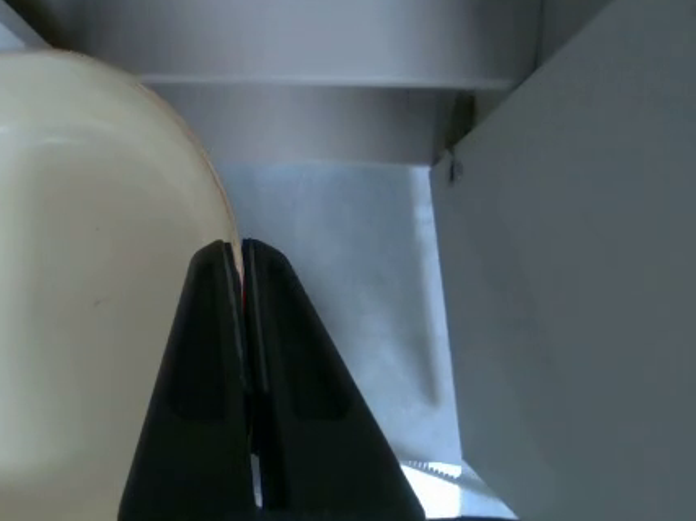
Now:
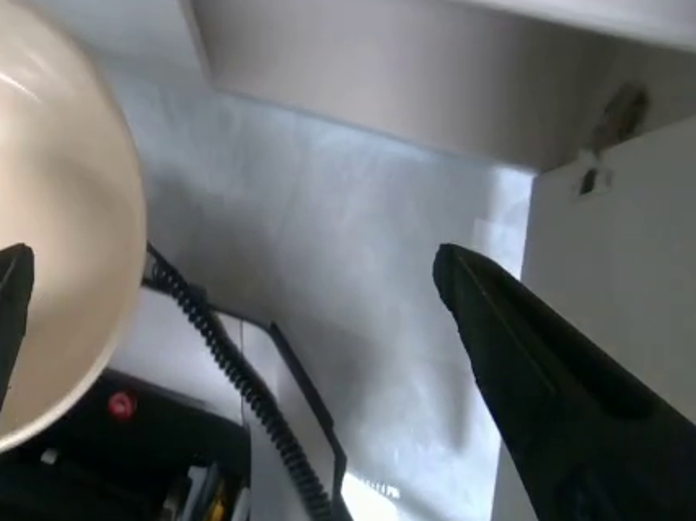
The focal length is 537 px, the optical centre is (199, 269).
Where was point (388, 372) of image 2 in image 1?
[361, 353]
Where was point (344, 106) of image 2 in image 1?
[266, 145]
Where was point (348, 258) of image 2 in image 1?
[306, 264]
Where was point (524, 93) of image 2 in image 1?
[405, 104]
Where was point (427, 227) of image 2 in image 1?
[365, 224]
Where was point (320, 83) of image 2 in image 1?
[243, 132]
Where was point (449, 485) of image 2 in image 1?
[435, 440]
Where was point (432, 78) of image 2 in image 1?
[330, 108]
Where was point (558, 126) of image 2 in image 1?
[436, 124]
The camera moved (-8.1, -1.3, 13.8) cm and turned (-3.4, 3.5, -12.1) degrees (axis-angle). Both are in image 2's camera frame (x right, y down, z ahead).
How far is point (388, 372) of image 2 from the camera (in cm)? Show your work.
In image 1: (361, 353)
Lens distortion: small
Corrected for the turn = (361, 353) rotated by (3.4, -3.5, 12.1) degrees = (308, 348)
Shift in x = 308 - 388 = -80 px
Pixels from centre = 308 - 199 = 109 px
Depth = (focal length * move right - pixels from centre * move ahead) / shift = (537 * (-8.1) - 109 * 13.8) / (-80) = (-4349.7 - 1504.2) / (-80) = -5853.9 / (-80) = 73.2 cm
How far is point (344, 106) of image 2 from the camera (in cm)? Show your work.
In image 1: (266, 145)
Lens distortion: small
Corrected for the turn = (266, 145) rotated by (3.4, -3.5, 12.1) degrees = (262, 126)
Shift in x = 262 - 344 = -82 px
Pixels from centre = 262 - 199 = 63 px
Depth = (focal length * move right - pixels from centre * move ahead) / shift = (537 * (-8.1) - 63 * 13.8) / (-82) = (-4349.7 - 869.4) / (-82) = -5219.1 / (-82) = 63.6 cm
